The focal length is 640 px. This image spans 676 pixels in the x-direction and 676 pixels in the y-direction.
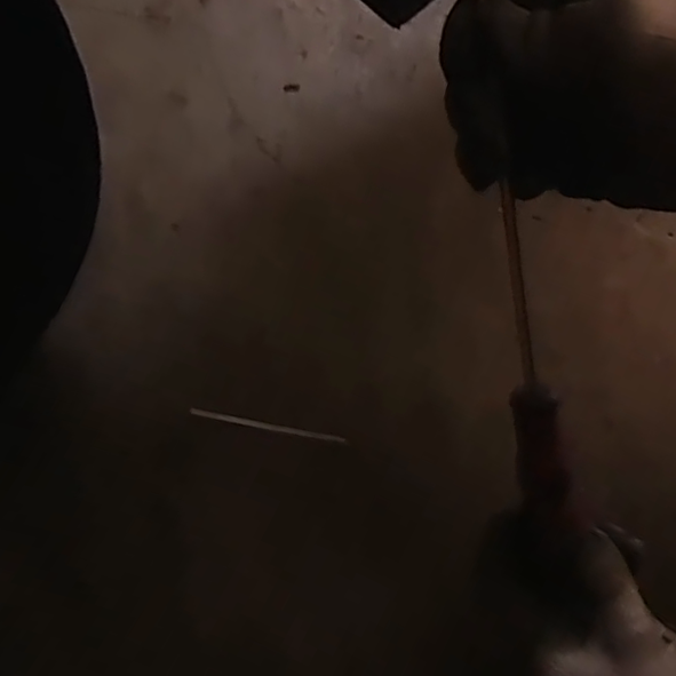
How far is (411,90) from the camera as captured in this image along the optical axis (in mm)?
546

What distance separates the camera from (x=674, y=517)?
0.41 m

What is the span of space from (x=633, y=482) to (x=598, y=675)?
175 mm

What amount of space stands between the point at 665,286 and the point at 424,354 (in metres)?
0.19

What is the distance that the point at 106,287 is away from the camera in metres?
0.48

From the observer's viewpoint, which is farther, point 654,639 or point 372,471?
point 372,471

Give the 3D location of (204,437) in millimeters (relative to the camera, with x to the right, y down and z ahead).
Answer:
(-89, 67, 431)

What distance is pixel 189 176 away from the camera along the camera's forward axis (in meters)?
0.51

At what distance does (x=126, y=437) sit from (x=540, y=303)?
30.4 centimetres

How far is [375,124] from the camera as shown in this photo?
533 millimetres

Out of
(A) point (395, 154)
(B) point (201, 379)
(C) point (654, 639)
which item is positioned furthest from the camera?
(A) point (395, 154)

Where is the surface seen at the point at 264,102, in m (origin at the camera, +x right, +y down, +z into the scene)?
(-0.058, -0.190, 0.543)

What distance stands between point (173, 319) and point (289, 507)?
6.38 inches

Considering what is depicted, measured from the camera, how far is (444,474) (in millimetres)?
424

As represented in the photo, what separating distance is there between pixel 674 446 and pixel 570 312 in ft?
0.39

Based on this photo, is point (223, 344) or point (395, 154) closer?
point (223, 344)

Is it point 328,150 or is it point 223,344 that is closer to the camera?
point 223,344

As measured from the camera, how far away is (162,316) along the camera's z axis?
0.47 metres

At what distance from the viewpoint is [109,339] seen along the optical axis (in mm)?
463

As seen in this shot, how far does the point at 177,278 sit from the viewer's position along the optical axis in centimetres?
48.1

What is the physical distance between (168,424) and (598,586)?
0.922ft

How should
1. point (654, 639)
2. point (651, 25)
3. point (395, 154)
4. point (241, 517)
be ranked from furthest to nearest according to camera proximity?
1. point (395, 154)
2. point (241, 517)
3. point (654, 639)
4. point (651, 25)

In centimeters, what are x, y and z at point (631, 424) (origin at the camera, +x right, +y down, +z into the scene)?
(20.4, 6.0, 43.3)
